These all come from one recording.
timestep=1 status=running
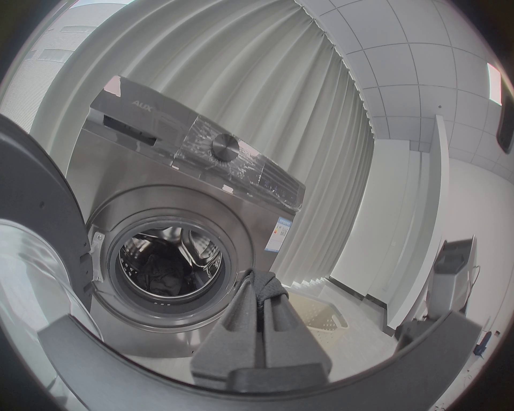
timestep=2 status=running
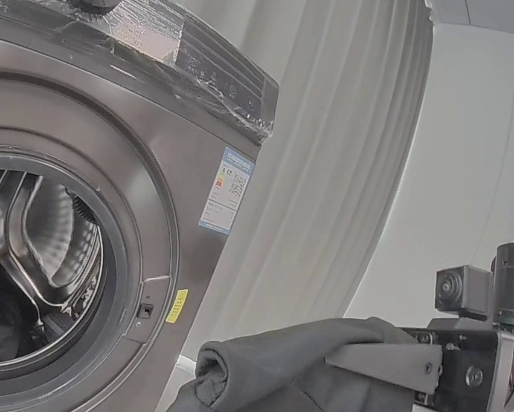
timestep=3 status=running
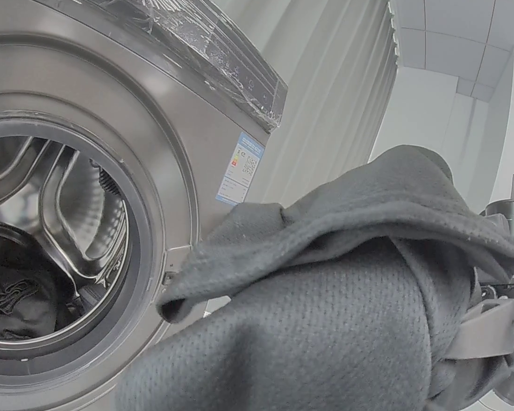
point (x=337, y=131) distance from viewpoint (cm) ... 163.5
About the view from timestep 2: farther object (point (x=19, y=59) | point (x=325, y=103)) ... point (x=325, y=103)
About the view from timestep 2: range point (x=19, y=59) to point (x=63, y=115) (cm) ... 6.7
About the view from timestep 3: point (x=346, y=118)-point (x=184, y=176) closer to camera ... point (x=184, y=176)
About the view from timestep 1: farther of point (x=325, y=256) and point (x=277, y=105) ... point (x=325, y=256)
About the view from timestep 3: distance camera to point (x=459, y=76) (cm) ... 206.8
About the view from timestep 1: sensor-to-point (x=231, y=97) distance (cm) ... 65.3
